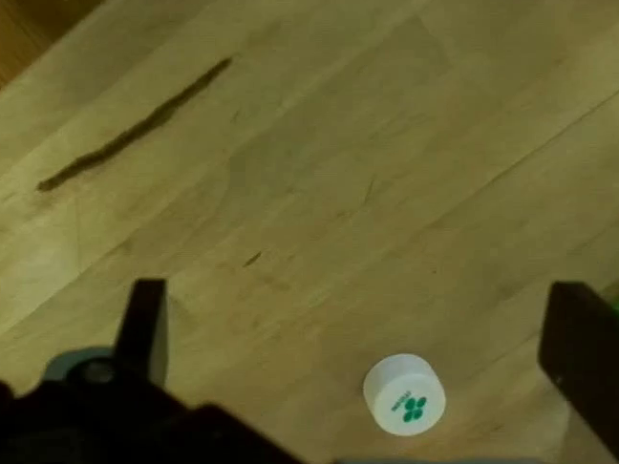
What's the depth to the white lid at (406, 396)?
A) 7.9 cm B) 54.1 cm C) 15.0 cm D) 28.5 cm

D

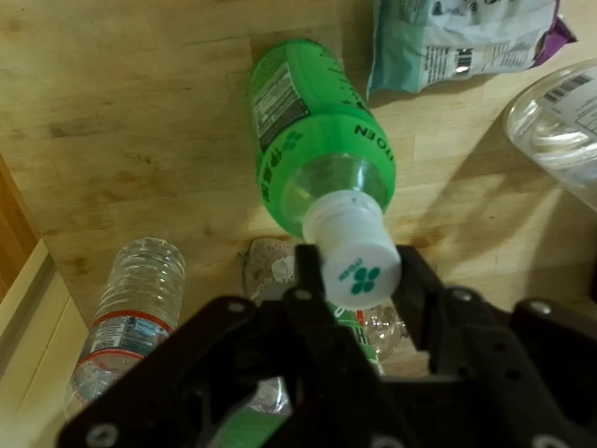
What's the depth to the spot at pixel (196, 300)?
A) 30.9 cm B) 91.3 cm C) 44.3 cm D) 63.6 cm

C

